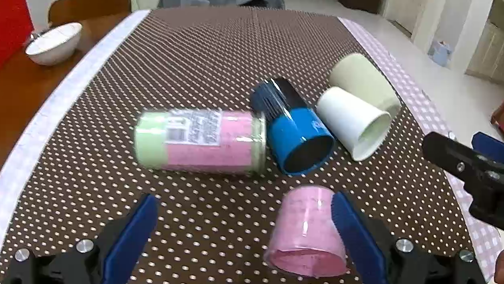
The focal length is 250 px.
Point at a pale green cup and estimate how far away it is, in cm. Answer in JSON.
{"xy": [363, 83], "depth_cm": 32.0}
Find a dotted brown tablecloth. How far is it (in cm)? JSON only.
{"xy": [201, 61], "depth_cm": 45.9}
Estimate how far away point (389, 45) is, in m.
2.420
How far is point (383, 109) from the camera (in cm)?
29.6
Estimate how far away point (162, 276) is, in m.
0.188
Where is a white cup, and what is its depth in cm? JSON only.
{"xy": [355, 121], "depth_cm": 26.9}
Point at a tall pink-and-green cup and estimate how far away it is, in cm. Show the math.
Location: (201, 145)
Edge pixels: (198, 171), (201, 109)
Span in the image = √((201 - 198)² + (171 - 109)²) = 62 px
Real span ≈ 6.3 cm
Depth = focal length · real span / span in the image = 250 · 6.3 / 62 = 25.4 cm
